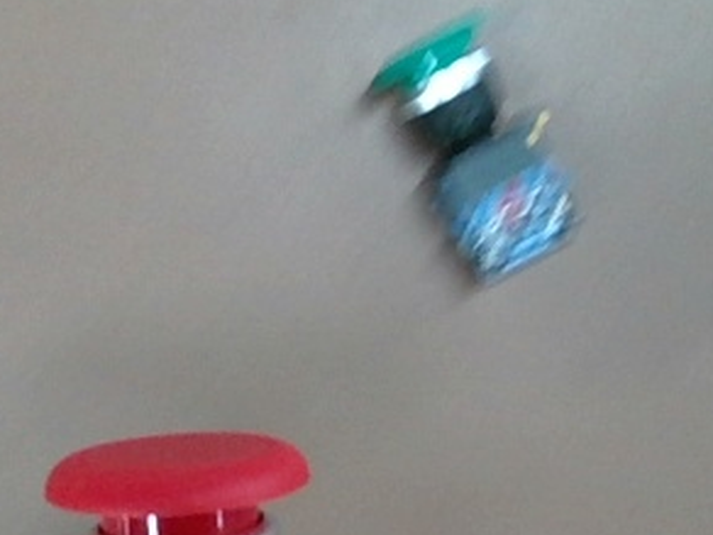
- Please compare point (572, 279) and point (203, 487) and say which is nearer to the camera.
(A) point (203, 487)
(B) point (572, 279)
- A
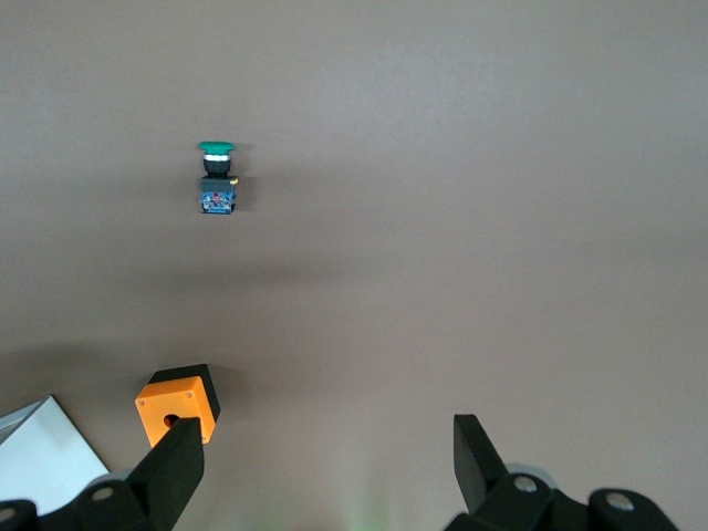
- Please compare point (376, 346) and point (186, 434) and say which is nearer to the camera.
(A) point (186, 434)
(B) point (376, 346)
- A
